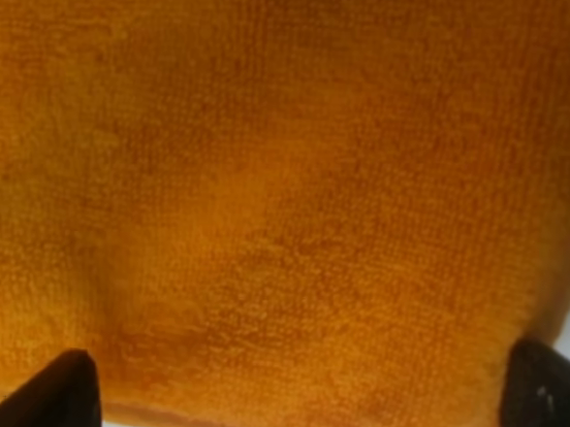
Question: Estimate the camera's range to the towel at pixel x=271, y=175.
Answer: 12.0 centimetres

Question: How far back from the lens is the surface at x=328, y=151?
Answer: 11.7 centimetres

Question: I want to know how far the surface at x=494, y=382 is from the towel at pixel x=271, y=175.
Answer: 5.6 centimetres

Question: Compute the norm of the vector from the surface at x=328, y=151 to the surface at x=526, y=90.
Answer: 3.5 centimetres

